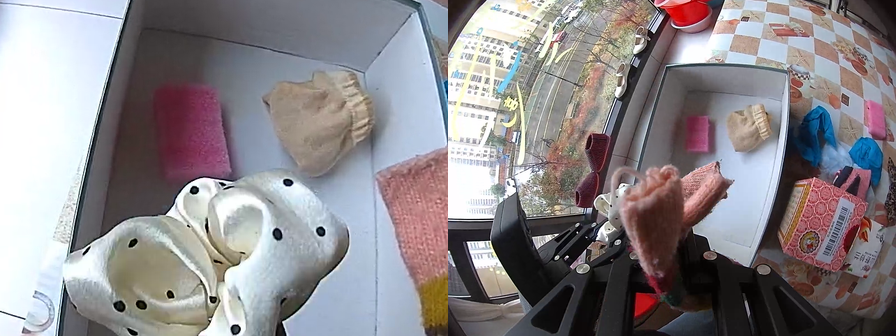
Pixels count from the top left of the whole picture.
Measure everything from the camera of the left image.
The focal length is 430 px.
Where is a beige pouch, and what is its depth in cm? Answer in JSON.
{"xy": [319, 122], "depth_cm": 28.8}
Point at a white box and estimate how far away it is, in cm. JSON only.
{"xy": [405, 98], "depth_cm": 28.4}
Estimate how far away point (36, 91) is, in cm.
90.7
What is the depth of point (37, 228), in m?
0.82
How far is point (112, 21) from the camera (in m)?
1.00
